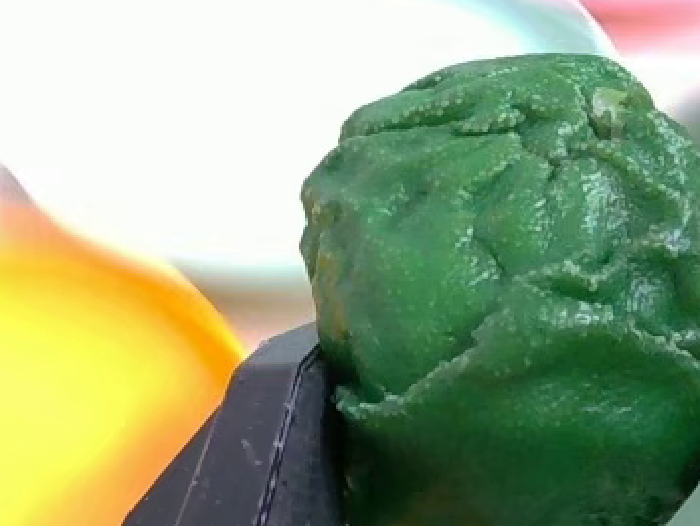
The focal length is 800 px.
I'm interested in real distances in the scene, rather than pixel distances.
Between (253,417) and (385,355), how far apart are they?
0.014 meters

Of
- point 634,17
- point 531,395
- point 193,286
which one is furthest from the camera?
point 634,17

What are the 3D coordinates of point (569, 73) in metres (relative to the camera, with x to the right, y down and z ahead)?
(0.026, -0.023, 0.093)

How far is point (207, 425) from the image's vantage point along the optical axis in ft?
0.253

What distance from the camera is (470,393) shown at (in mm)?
73

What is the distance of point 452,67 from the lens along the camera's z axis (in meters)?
0.099

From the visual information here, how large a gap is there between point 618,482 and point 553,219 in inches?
1.06

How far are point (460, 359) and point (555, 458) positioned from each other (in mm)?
13

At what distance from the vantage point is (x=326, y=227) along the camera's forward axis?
0.091 m

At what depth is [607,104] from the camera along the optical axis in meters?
0.086

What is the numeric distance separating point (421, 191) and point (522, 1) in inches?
10.43

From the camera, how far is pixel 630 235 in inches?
3.07

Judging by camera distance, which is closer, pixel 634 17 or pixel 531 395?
pixel 531 395

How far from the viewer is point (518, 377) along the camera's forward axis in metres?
0.072

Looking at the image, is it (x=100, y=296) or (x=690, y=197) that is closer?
(x=690, y=197)

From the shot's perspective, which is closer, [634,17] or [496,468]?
[496,468]

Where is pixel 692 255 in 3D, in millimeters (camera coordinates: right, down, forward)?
(35, -1, 77)

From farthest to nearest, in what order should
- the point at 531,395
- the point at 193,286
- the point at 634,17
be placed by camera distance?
the point at 634,17, the point at 193,286, the point at 531,395

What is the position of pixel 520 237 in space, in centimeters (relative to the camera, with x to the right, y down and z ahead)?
(1.7, -0.2, 7.6)

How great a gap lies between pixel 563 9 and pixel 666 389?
0.893 feet

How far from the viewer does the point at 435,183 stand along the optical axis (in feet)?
0.272

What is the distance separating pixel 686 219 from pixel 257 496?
5.0 centimetres

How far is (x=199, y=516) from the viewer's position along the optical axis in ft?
0.219
